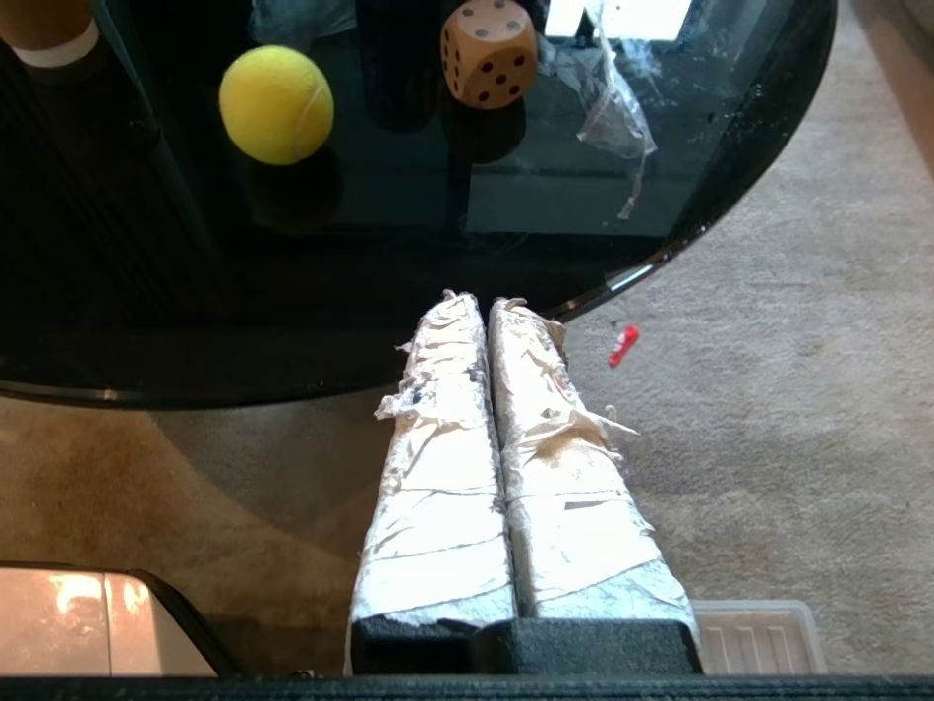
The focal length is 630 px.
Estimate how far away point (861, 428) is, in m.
0.789
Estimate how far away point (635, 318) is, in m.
0.858
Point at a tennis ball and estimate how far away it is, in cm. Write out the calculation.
Location: (275, 101)
Endpoints: (225, 125), (328, 84)
Apparent size = √((328 - 225)² + (125 - 84)²) = 111 px
Physical size ≈ 6.4 cm
Distance = focal length × physical size / apparent size = 630 × 6.4 / 111 = 36.3 cm
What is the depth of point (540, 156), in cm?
40.5
